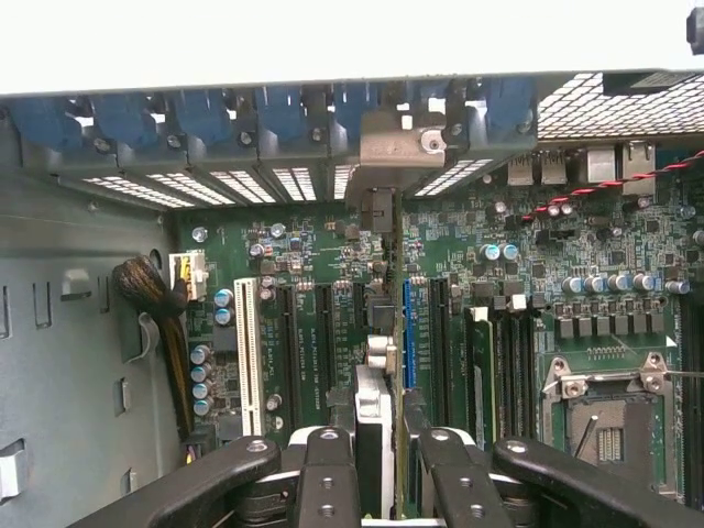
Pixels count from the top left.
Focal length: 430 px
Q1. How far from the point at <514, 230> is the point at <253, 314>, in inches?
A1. 6 in

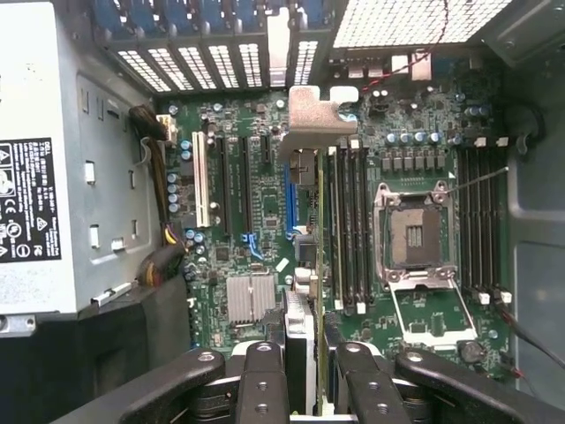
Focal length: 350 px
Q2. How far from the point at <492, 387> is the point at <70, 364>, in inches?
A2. 8 in

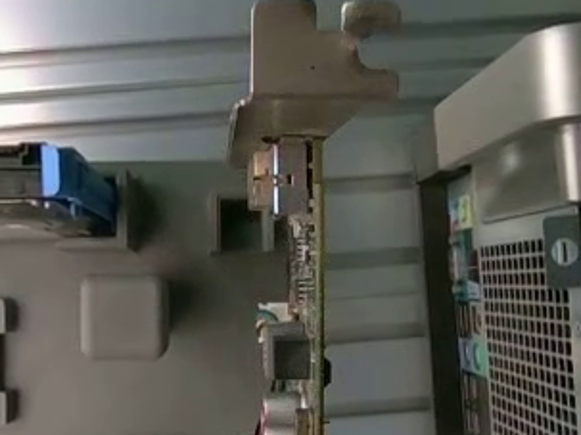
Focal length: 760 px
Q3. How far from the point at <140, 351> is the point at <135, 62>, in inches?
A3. 8 in

